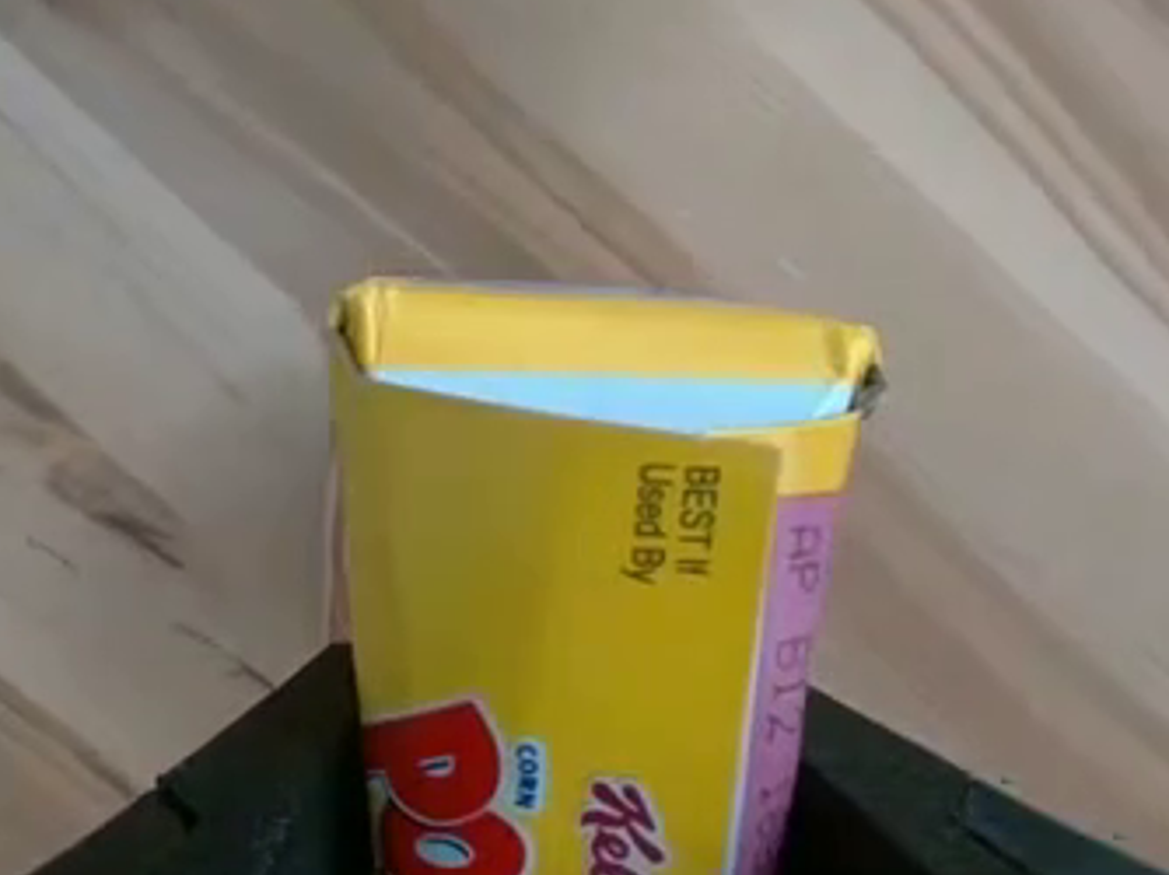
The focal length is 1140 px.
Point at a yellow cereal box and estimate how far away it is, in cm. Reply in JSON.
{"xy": [596, 439], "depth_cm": 7.1}
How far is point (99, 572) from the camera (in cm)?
21.5
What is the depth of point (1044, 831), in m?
0.068
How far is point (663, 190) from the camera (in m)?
0.201
